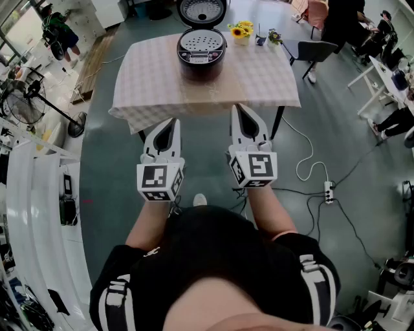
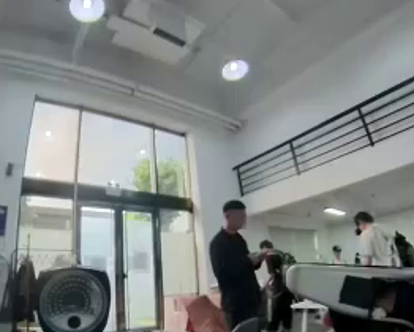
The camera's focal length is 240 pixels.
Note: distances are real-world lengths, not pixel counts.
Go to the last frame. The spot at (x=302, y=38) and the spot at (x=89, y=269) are 6.0 metres apart.
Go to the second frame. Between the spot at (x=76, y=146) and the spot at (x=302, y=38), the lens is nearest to the spot at (x=76, y=146).
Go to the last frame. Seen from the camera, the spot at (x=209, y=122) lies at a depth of 6.2 metres.
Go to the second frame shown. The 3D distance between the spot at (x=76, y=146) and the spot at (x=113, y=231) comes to 1.7 metres.
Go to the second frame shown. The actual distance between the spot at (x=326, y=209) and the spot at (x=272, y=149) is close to 1.8 metres.
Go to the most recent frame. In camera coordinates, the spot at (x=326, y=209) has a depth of 5.4 metres.
